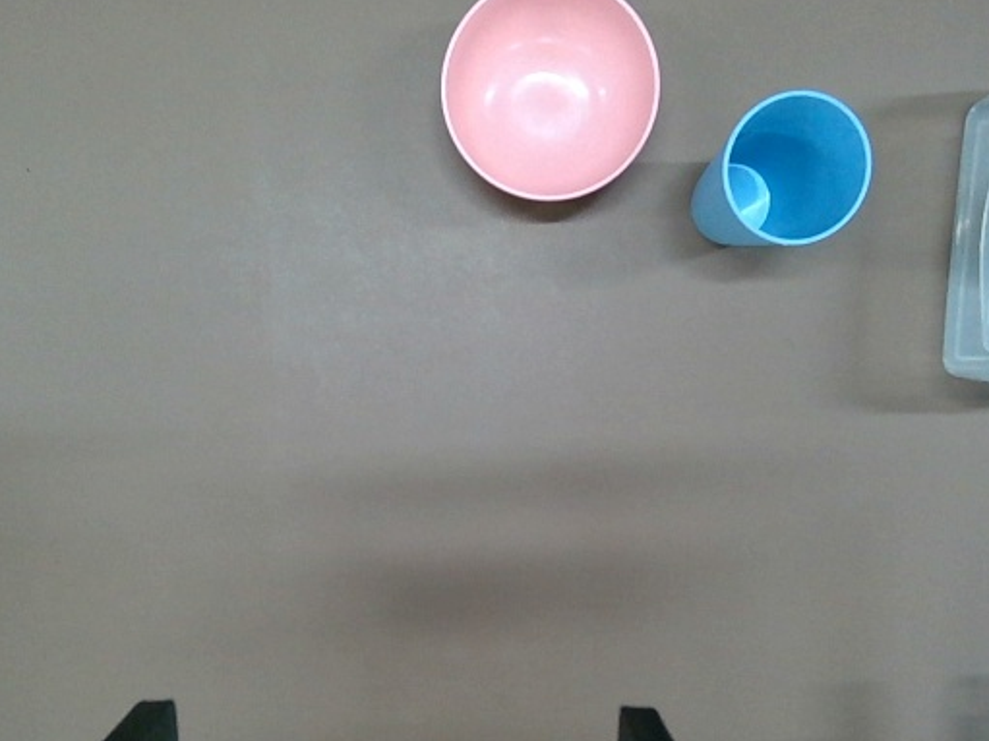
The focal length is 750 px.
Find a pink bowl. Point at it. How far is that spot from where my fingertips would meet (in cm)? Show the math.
Where the fingertips would meet: at (404, 722), depth ~ 16.4 cm
Pink bowl: at (550, 78), depth ~ 49.8 cm
Forward = object depth - fingertip depth = 49.8 - 16.4 = 33.4 cm
Right of the fingertips ~ 7.5 cm
Down from the fingertips ~ -30.8 cm
Total distance = sqrt(forward**2 + right**2 + down**2) = sqrt(33.4**2 + 7.5**2 + (-30.8)**2) = 46.0 cm
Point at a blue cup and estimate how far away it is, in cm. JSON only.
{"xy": [786, 184], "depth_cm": 49.3}
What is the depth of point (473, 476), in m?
0.548
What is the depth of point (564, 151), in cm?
50.5
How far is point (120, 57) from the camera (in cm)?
51.5
